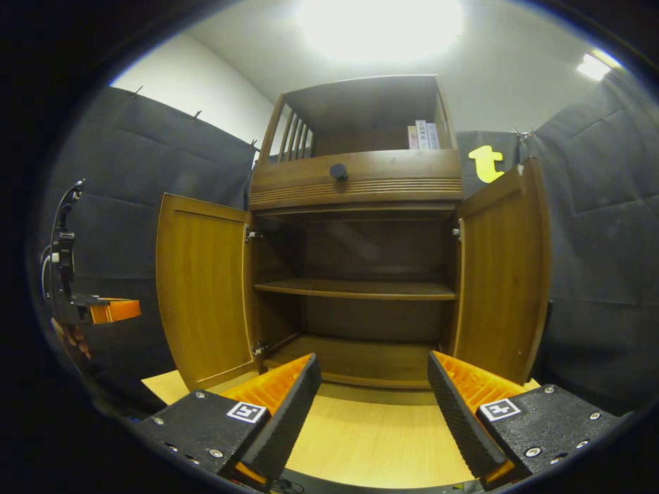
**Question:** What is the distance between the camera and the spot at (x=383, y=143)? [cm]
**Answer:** It's about 88.4 cm away.

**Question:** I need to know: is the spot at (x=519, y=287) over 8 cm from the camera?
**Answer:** yes

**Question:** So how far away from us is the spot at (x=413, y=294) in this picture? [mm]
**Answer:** Approximately 467 mm.

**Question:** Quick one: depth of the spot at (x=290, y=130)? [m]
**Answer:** It's about 0.854 m away.

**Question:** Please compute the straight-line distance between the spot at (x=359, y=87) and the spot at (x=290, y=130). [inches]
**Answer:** Best guess: 13.9 in.

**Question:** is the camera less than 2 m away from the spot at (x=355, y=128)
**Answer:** yes

